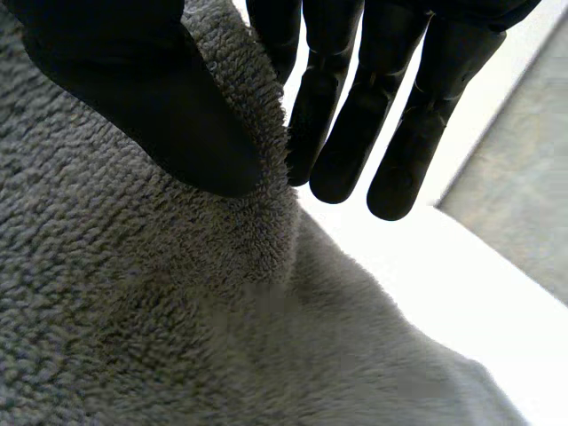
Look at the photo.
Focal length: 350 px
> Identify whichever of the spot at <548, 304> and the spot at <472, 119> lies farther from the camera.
The spot at <472, 119>
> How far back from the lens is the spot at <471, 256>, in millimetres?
578 mm
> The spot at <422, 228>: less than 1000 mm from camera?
Yes
